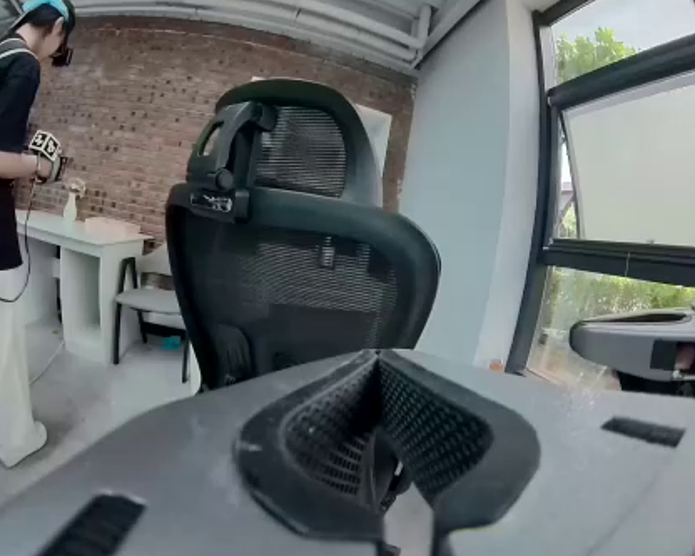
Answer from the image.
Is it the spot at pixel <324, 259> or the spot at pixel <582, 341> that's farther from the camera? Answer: The spot at pixel <324, 259>
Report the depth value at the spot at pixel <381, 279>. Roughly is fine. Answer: Roughly 0.26 metres
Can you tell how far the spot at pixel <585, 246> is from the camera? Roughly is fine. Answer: Roughly 0.82 metres
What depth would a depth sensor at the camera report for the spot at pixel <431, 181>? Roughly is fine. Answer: Roughly 1.57 metres
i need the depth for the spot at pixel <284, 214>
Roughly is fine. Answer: Roughly 0.26 metres
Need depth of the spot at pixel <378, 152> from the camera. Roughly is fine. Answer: Roughly 1.67 metres
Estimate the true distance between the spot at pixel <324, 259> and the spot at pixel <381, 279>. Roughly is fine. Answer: Roughly 0.07 metres
